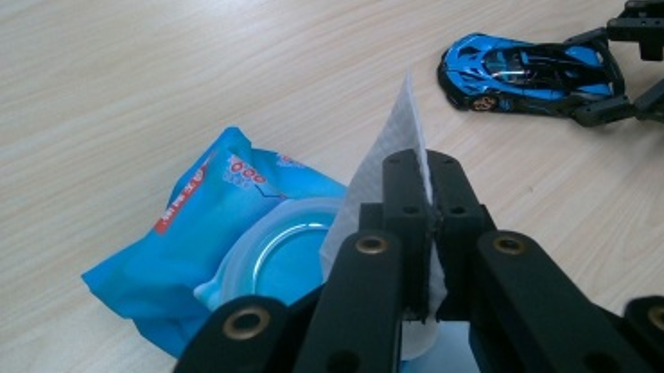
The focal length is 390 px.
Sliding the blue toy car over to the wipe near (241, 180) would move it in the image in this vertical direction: down.
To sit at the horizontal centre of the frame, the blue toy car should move left.
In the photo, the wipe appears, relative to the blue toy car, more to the left.
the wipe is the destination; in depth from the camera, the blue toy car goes closer
